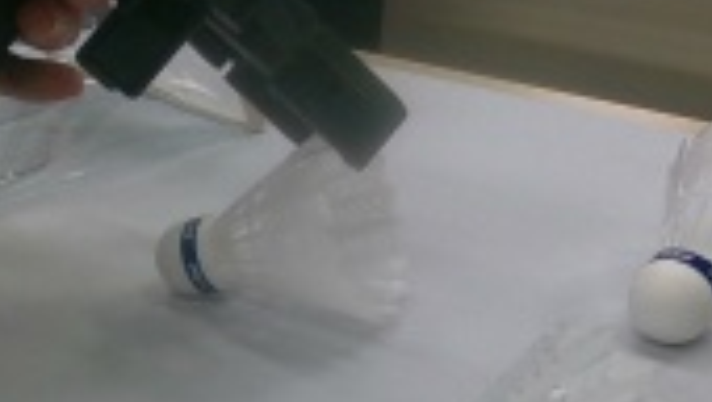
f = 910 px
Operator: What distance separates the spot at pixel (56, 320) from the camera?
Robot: 28.9 centimeters.
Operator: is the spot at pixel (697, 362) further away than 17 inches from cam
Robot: Nope.
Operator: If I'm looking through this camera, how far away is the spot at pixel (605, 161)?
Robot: 44.3 centimeters.
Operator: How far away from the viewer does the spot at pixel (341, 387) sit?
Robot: 25.7 centimeters.
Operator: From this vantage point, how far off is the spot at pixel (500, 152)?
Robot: 45.0 centimeters.
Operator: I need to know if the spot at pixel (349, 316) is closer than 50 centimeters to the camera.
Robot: Yep.
